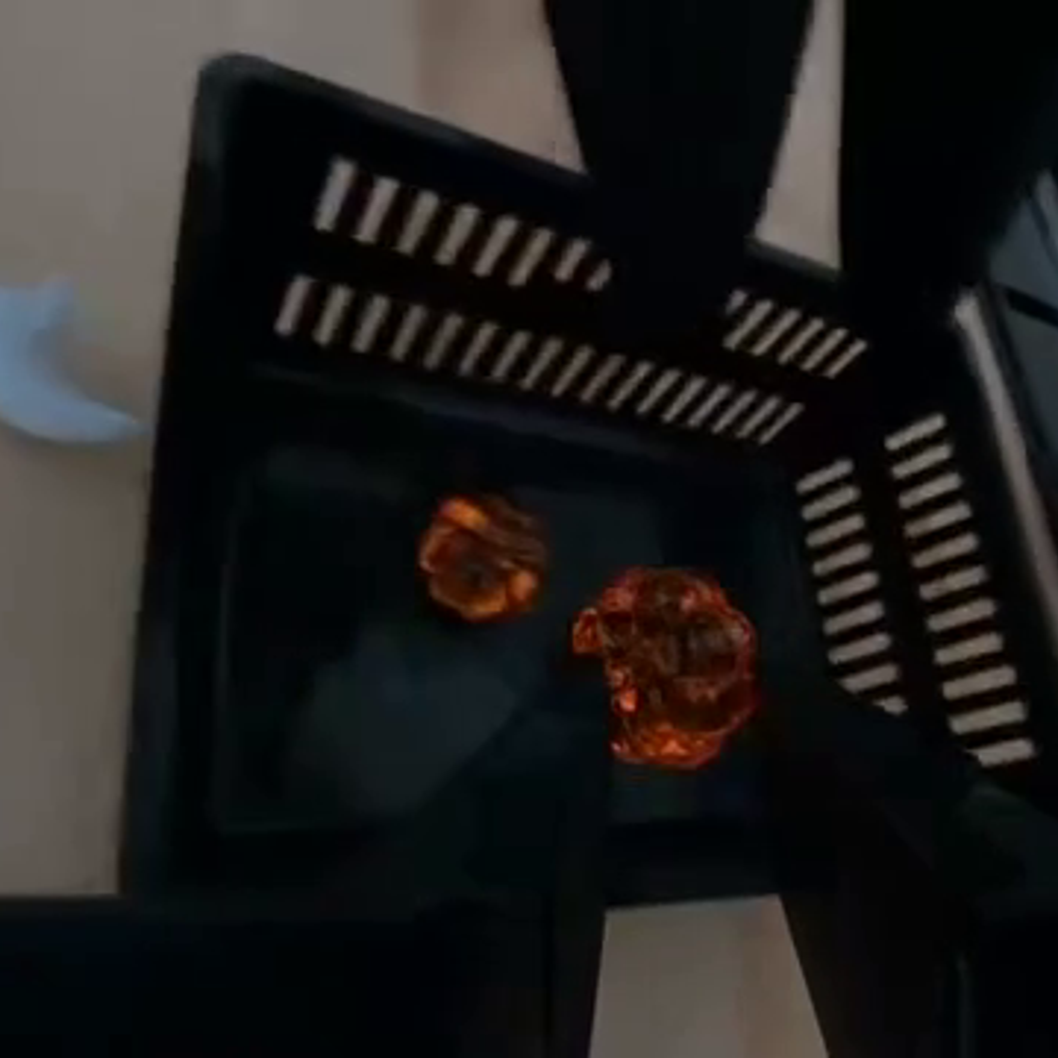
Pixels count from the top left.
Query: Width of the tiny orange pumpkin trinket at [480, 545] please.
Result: 0.023 m
